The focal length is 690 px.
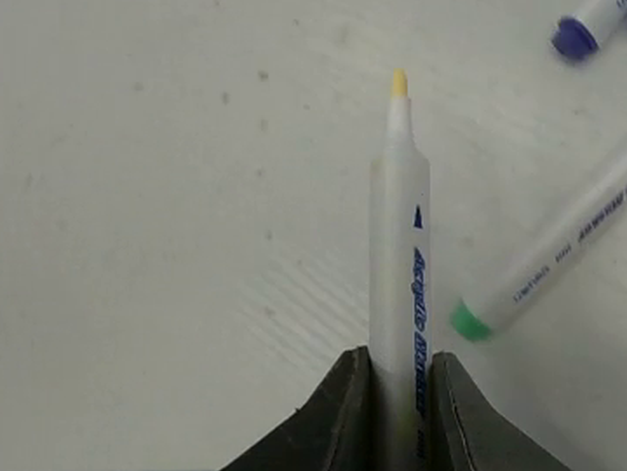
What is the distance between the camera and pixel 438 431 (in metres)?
0.11

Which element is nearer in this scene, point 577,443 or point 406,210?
point 406,210

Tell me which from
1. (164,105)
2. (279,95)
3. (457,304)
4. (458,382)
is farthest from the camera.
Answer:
(164,105)

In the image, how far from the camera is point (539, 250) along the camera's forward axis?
17.8 cm

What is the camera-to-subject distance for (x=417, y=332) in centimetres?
12.7

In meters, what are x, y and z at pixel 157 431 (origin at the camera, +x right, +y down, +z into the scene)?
(-0.050, 0.064, 0.231)

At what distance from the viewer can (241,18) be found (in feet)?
0.77

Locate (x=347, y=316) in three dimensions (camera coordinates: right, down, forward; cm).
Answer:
(1.1, 2.4, 20.5)

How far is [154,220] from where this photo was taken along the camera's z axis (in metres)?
0.24

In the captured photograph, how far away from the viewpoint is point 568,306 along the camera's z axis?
0.577 feet

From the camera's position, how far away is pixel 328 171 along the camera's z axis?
0.21m

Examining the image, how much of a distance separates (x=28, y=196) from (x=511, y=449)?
0.747ft

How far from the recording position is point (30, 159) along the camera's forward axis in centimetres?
27.1

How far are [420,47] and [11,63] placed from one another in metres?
0.17

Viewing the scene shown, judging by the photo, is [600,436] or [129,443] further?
[129,443]

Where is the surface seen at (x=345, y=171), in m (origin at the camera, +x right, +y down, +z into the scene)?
(0.010, -0.019, 0.211)

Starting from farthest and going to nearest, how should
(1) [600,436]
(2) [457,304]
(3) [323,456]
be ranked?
1. (2) [457,304]
2. (1) [600,436]
3. (3) [323,456]

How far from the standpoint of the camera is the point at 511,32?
0.631 feet

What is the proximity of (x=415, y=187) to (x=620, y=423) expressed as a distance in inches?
3.48

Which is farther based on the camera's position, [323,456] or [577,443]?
[577,443]

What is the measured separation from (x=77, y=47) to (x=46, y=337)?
4.17 inches

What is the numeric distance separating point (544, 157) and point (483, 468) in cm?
12.2

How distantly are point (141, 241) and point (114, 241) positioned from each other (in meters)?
0.01
